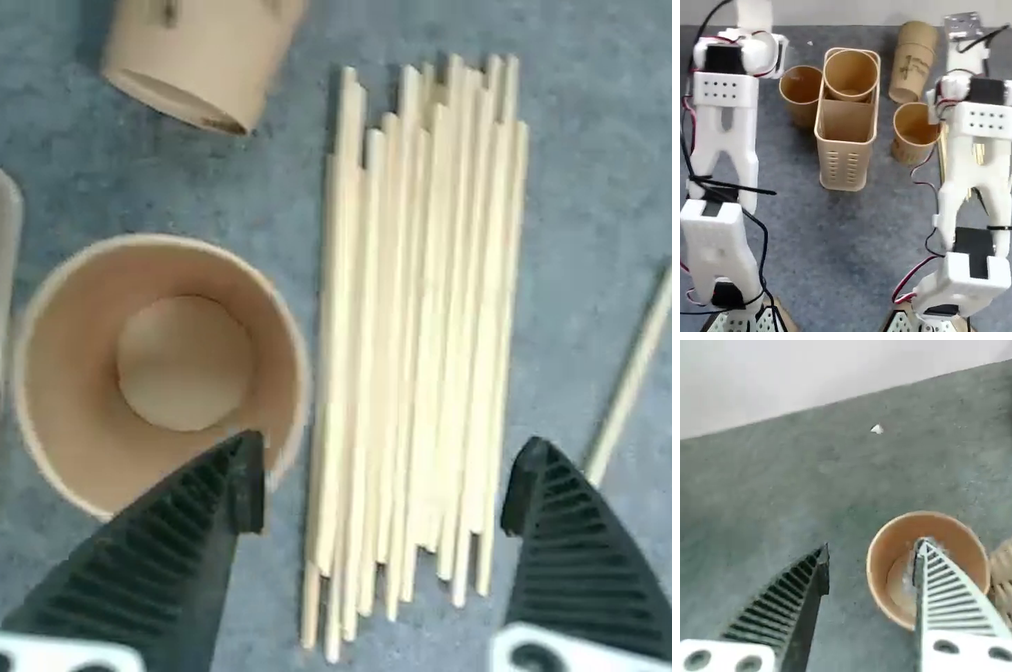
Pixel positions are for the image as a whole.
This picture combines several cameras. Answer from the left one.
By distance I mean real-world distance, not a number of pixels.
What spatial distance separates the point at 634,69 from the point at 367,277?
146 mm

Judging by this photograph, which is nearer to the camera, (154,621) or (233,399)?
(154,621)

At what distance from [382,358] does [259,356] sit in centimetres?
5.0

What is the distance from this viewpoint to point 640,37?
0.898ft

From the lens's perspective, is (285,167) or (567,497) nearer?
(567,497)

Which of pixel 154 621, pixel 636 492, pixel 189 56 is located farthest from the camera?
pixel 636 492

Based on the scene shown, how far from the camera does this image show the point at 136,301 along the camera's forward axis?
232 millimetres

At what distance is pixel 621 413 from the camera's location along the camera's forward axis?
0.881ft

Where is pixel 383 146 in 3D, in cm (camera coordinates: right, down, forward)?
(1.9, -7.6, 25.5)

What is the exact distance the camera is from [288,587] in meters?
0.251

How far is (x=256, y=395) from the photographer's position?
243mm

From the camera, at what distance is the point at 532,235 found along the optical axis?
266mm

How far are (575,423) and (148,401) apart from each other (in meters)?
0.174

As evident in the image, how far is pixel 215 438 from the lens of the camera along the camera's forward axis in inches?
9.45

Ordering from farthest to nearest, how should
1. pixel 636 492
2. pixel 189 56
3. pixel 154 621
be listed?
1. pixel 636 492
2. pixel 189 56
3. pixel 154 621

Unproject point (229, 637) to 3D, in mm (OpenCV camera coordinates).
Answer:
(-42, 119, 248)

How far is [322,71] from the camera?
256 mm

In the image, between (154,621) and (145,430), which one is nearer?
(154,621)

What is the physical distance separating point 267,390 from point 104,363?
0.062m

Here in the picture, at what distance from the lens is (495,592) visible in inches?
10.28

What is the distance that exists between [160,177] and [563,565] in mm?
207

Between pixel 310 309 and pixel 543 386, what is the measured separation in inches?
3.99

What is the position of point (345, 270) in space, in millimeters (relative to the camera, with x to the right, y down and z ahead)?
(4, -26, 251)
